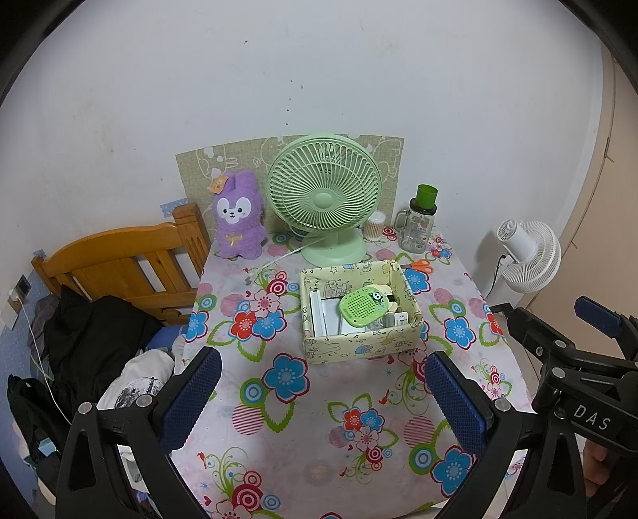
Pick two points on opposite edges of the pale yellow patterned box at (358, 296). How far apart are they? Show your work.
True size ≈ 17.6 cm
Edge pixels: (355, 263), (366, 356)
Size in pixels = √((366 − 355)² + (356 − 263)²) = 94 px
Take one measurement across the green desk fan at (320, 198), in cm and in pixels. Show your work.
True size ≈ 21.4 cm
Edge pixels: (266, 184), (372, 212)
Size in pixels = √((372 − 266)² + (212 − 184)²) = 110 px
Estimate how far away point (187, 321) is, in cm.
88.7
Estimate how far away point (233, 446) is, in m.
0.316
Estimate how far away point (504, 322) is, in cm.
128.5
